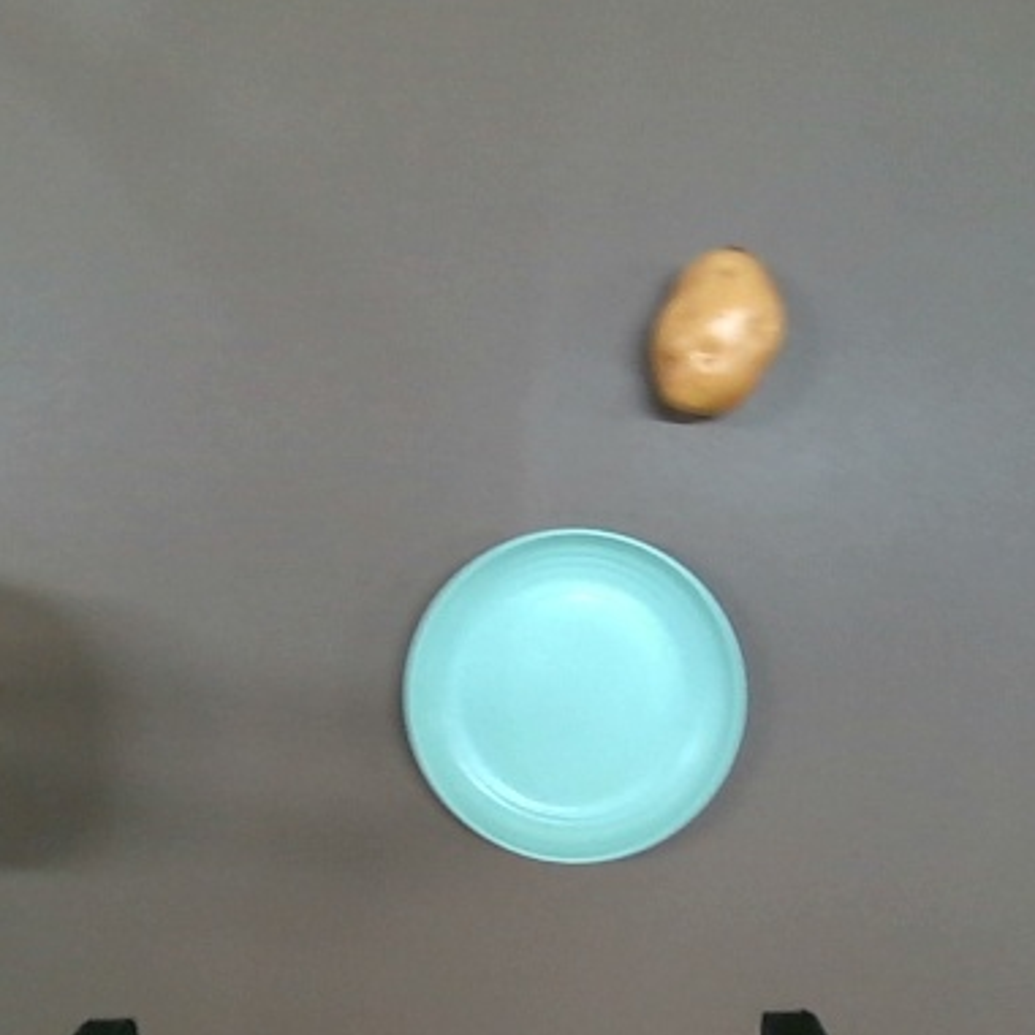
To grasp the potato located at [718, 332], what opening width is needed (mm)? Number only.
67
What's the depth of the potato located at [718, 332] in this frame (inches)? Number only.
22.2
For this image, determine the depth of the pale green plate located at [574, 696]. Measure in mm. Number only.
628
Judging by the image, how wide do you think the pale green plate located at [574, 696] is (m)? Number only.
0.199
